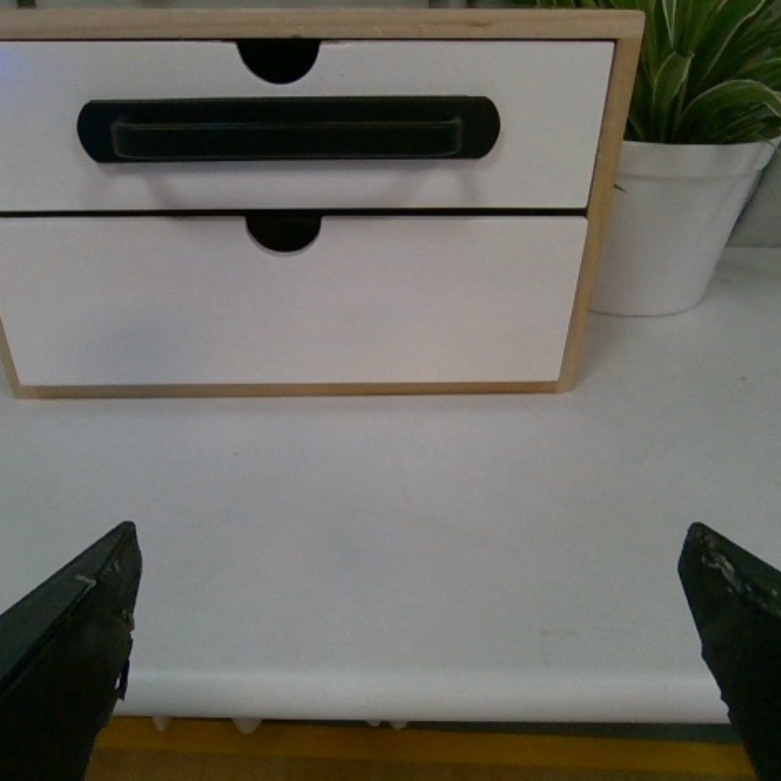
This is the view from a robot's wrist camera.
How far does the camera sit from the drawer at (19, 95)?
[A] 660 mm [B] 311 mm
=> [B]
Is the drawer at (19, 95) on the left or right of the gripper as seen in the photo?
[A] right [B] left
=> [B]
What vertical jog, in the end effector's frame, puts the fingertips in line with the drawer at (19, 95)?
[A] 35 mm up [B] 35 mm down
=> [A]
